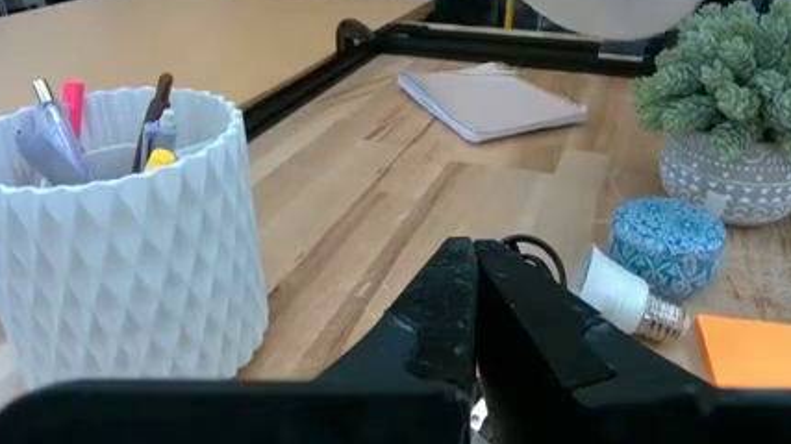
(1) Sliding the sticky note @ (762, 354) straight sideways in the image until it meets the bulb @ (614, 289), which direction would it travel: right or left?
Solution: left
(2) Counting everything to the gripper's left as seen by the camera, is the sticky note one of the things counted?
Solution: no
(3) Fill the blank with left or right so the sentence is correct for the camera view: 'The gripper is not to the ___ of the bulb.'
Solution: right
